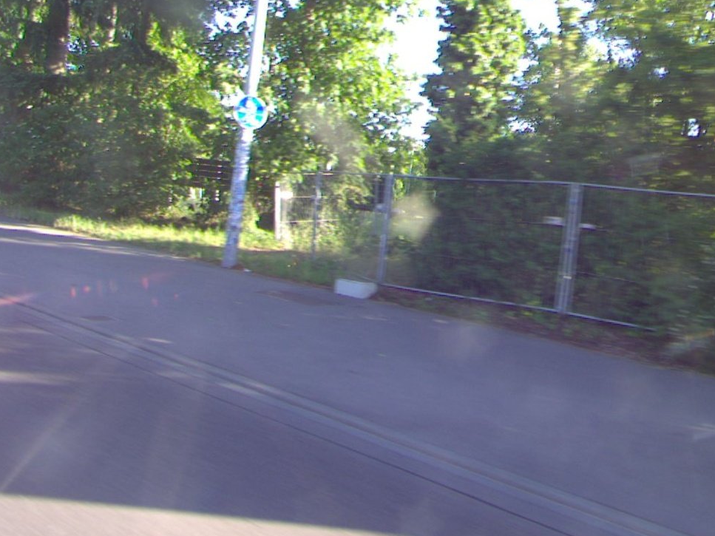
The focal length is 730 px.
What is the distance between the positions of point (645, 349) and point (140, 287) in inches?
287

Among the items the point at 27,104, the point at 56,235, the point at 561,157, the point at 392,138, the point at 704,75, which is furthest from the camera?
the point at 27,104

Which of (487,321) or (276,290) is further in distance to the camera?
(276,290)

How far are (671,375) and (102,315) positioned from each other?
21.6 feet

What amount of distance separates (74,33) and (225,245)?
13.8 metres

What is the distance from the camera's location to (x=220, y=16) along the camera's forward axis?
67.7 feet

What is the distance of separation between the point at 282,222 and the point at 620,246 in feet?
39.4

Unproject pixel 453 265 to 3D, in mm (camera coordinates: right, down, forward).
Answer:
(1612, -50, 12176)

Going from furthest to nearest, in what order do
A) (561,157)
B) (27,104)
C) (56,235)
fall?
(27,104)
(56,235)
(561,157)

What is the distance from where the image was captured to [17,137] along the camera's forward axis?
76.9 feet

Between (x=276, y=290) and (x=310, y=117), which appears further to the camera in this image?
(x=310, y=117)

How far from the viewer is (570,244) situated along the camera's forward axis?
9.92 metres

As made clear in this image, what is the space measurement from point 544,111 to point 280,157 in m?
7.48

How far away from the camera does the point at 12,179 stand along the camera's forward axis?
23.0 m

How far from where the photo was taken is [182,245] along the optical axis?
17.2 metres

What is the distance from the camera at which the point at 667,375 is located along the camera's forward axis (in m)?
8.17

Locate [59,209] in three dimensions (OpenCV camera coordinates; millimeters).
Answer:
(-8613, -1719, 23618)

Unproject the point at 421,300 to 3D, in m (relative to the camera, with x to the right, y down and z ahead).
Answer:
(1.05, 0.51, 11.72)

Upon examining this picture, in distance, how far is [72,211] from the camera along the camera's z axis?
23.9 metres

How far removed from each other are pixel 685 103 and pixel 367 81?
35.8 ft

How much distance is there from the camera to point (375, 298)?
39.3 feet

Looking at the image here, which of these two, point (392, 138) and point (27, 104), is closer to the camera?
point (392, 138)

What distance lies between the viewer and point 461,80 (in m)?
15.3
